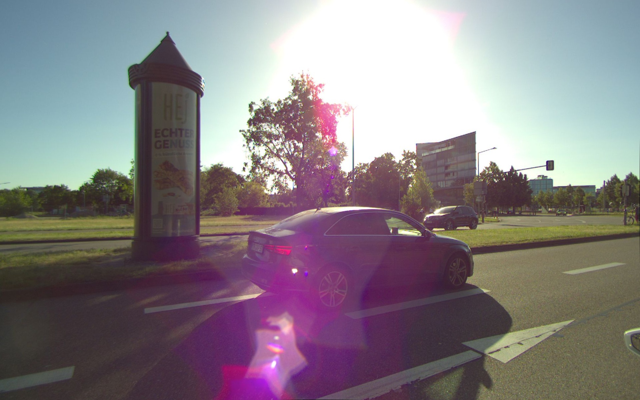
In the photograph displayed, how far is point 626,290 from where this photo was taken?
226 inches

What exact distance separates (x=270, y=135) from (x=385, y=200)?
57736 mm

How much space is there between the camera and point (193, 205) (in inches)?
321

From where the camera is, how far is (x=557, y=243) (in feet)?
40.0

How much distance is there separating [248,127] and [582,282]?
21.7m

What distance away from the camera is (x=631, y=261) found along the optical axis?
8.59 meters

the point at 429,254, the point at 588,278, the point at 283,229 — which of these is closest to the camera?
the point at 283,229

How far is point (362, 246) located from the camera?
469cm

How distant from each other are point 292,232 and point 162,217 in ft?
14.7

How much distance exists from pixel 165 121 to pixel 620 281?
10025 millimetres

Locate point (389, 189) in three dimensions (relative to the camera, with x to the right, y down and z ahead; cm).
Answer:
(1623, -303, 7917)

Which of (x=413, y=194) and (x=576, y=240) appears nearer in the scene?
(x=576, y=240)

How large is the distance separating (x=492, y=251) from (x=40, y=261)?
11.4 meters

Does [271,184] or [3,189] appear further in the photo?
[3,189]

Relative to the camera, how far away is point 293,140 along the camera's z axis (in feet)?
84.9

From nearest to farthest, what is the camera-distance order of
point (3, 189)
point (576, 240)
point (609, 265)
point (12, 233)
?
point (609, 265) → point (576, 240) → point (12, 233) → point (3, 189)

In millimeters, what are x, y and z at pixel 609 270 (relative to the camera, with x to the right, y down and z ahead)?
(6427, 1461, 7356)

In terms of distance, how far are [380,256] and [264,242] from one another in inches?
69.9

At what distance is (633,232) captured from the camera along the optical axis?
660 inches

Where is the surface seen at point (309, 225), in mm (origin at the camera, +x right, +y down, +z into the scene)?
(-185, 316, 4655)

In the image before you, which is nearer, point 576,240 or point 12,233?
point 576,240

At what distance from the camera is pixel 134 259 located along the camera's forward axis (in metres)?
7.39

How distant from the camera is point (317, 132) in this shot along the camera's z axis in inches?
1030
